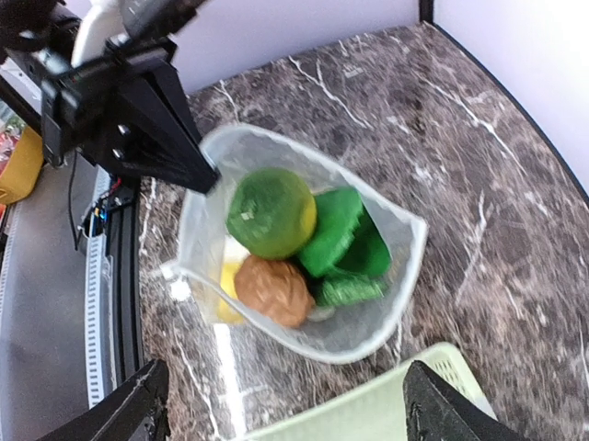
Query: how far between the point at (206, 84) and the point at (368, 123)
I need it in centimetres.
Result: That's roughly 40.7 centimetres.
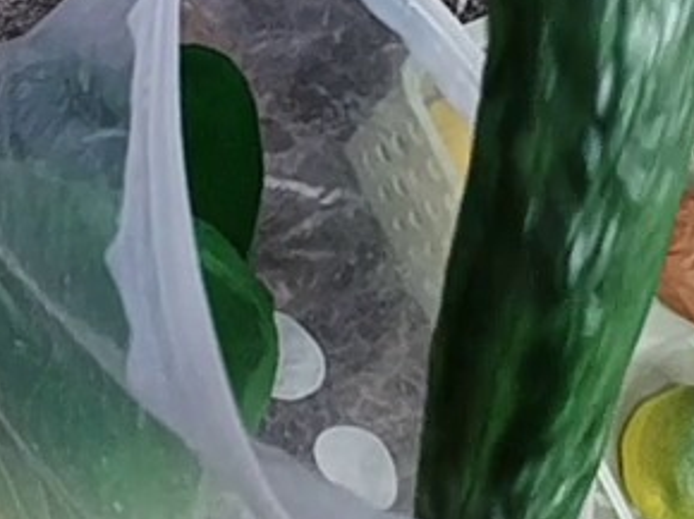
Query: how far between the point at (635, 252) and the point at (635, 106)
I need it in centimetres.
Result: That's roughly 1.6 centimetres.
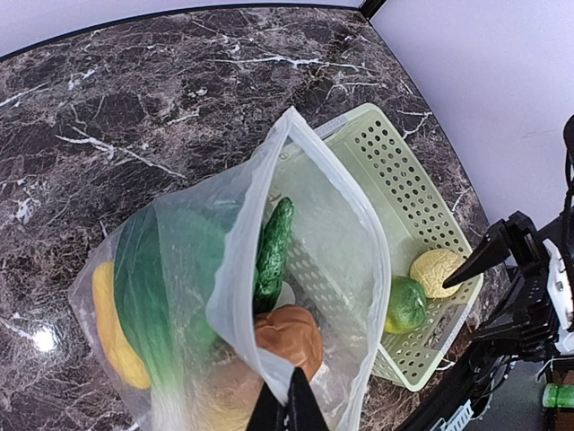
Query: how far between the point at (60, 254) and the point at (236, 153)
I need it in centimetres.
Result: That's roughly 23.3 centimetres.
